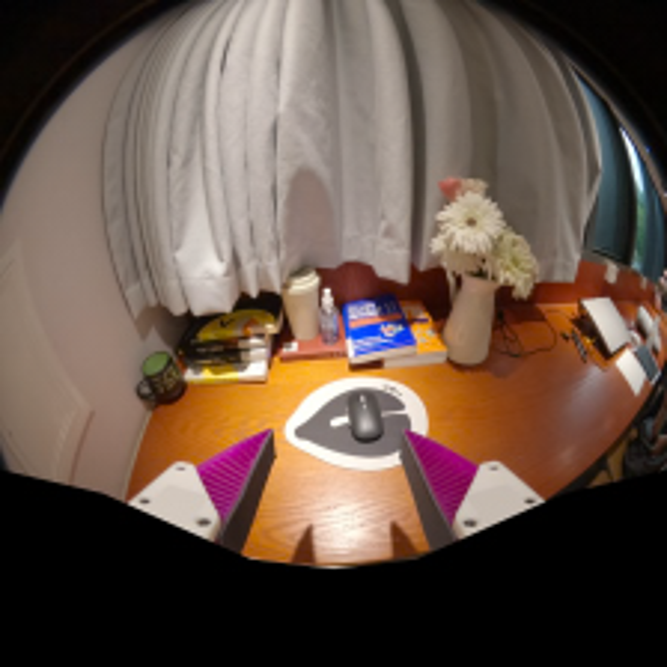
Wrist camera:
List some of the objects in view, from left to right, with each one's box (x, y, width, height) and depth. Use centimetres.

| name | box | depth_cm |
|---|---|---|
| green mug | [137, 351, 48, 54] | 47.1 |
| yellow book | [185, 360, 83, 24] | 55.4 |
| yellow book | [188, 292, 95, 50] | 60.4 |
| orange book | [277, 316, 71, 47] | 60.7 |
| white and gray mouse pad | [286, 378, 143, 92] | 45.8 |
| clear spray bottle | [319, 289, 20, 56] | 56.2 |
| blue book | [342, 295, 75, 68] | 59.3 |
| black computer mouse | [348, 390, 36, 51] | 45.9 |
| yellow book | [384, 301, 63, 65] | 55.5 |
| white flower | [435, 191, 71, 65] | 35.2 |
| white flower | [441, 247, 41, 27] | 40.6 |
| white vase | [444, 274, 53, 92] | 50.7 |
| white flower | [459, 179, 29, 18] | 35.2 |
| white flower | [488, 229, 51, 69] | 36.9 |

